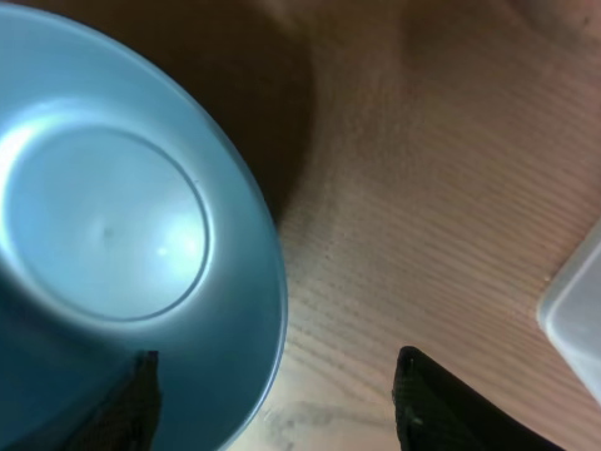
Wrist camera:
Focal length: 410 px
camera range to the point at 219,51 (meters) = 0.16
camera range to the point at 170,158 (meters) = 0.17
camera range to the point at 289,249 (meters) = 0.19
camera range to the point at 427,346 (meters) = 0.20
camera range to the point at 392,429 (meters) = 0.22
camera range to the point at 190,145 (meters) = 0.16
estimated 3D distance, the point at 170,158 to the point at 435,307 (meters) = 0.14
